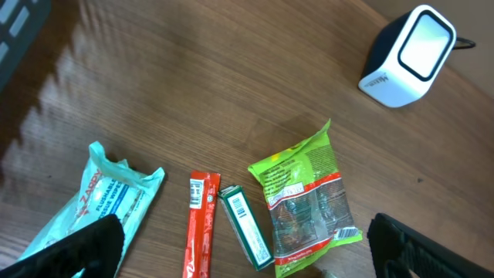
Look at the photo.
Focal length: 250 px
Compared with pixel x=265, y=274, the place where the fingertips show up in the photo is higher.
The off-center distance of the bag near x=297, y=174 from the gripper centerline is 6.1 cm to the right.
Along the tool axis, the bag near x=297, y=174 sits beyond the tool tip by 18.4 cm.
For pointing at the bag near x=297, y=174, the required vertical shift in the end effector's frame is down.
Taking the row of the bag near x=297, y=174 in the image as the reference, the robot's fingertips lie below it.
